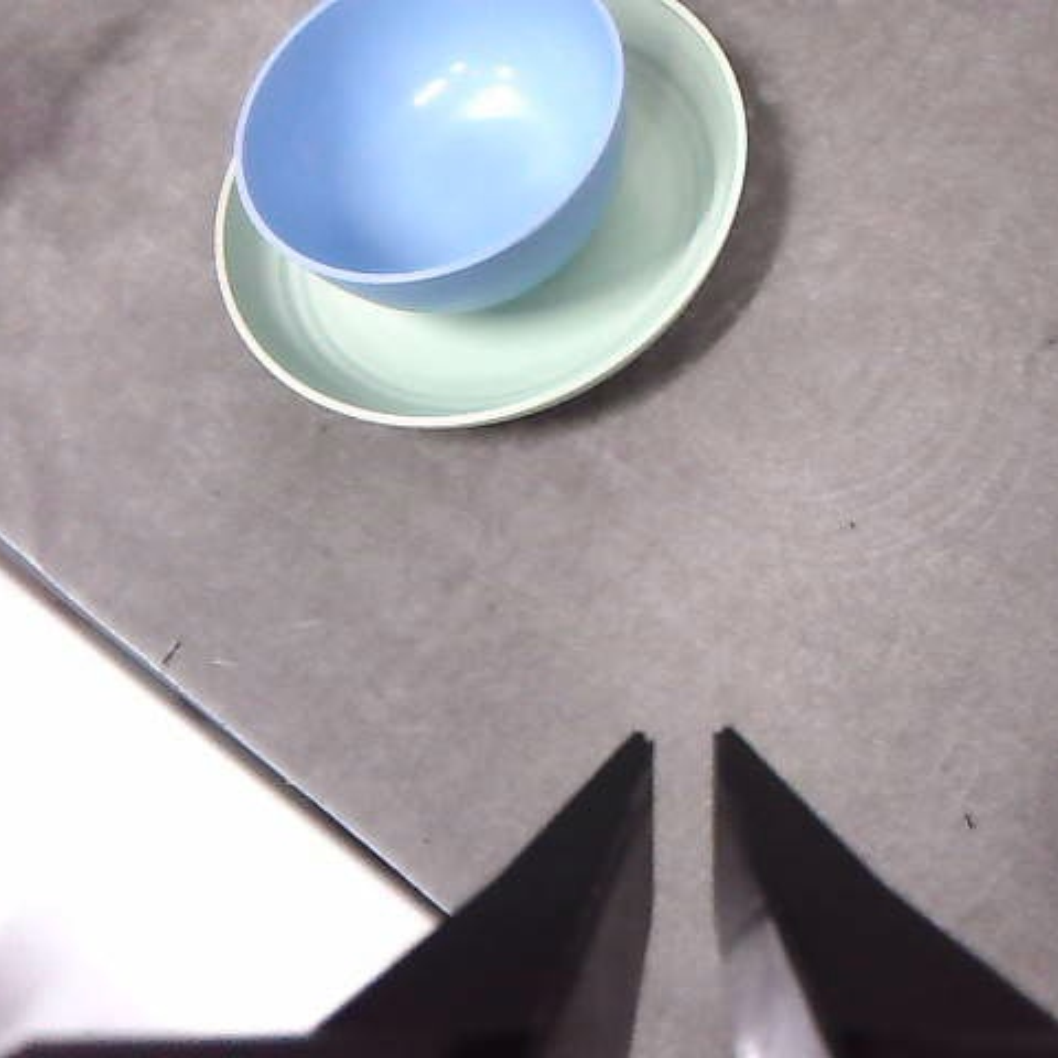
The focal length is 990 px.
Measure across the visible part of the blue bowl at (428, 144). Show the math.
Actual size ≈ 13.1 cm
Opposite edges: (236, 155), (620, 155)
Apparent size = 620 - 236 = 384 px
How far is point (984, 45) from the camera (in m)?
0.368
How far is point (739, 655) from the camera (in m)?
0.309
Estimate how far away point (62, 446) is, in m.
0.383
